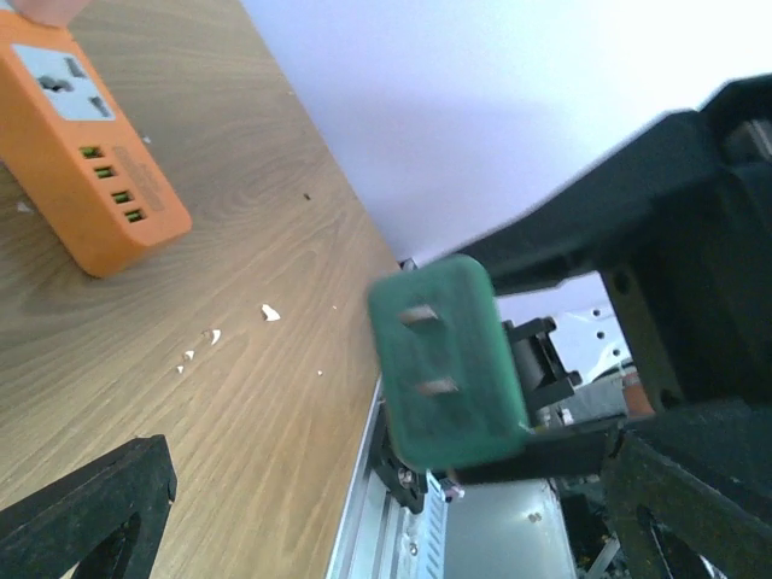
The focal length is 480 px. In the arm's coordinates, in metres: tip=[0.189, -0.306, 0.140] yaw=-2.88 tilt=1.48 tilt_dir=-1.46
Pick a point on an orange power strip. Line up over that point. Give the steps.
Orange power strip: pixel (70, 145)
Where the gripper would land: (387, 464)
Offset right in the image ≈ -0.087 m
Offset up in the image ≈ 0.135 m
Image right, in the arm's axes = (cos(yaw), sin(yaw)) = (cos(-2.88), sin(-2.88)) = (-0.966, -0.259)
Image up, in the arm's axes = (-sin(yaw), cos(yaw)) = (0.259, -0.966)
Move = offset right × image right + offset up × image up = -0.087 × (-0.966, -0.259) + 0.135 × (0.259, -0.966) = (0.119, -0.108) m
New position = tip + move = (0.189, -0.306) + (0.119, -0.108) = (0.308, -0.414) m
Distance to move = √(0.119² + (-0.108)²) = 0.161 m
Lined up already (within 0.02 m)? 0.161 ≥ 0.02, so no
